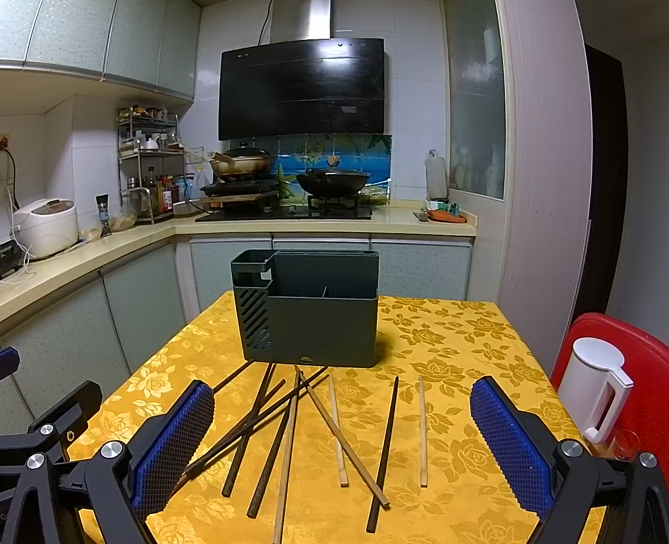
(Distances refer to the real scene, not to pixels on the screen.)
Can you estimate how far point (x=149, y=232) is from point (x=498, y=370)?
Looks like 122.1 cm.
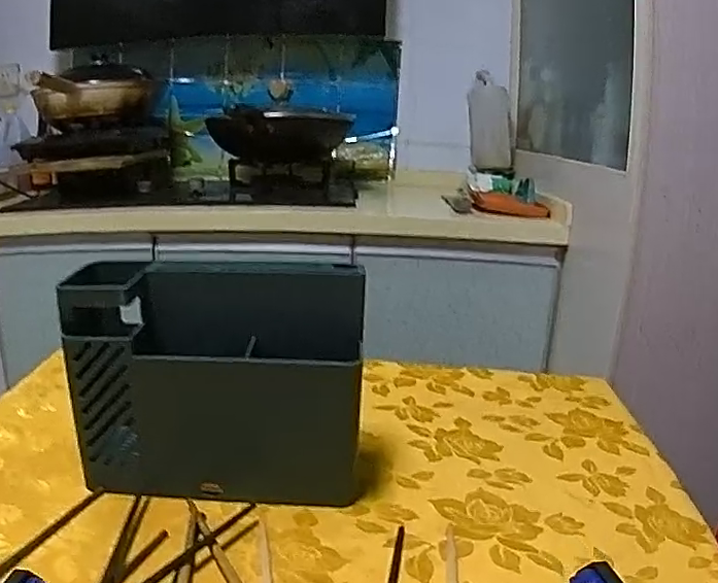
Can you estimate how far point (x=434, y=160) is from point (x=574, y=76)?
Looks like 56.0 cm.
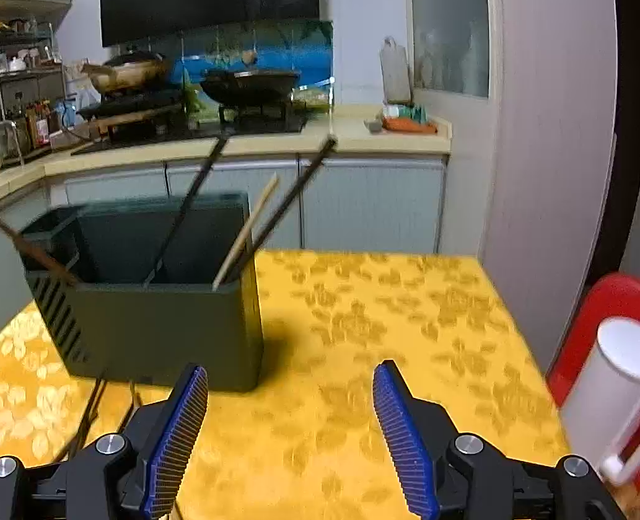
Can you estimate how far point (x=232, y=201) is from point (x=224, y=454)?
Looks like 20.1 cm.
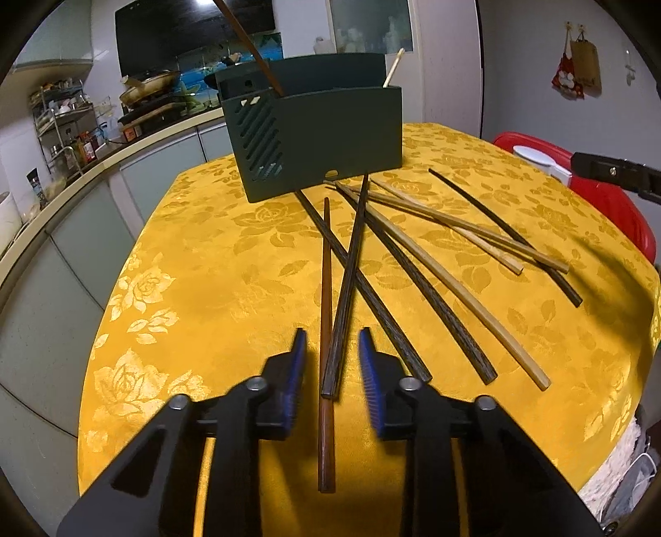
Can you estimate how far point (x=139, y=333) is from point (x=249, y=399)?
Looks like 15.2 cm.
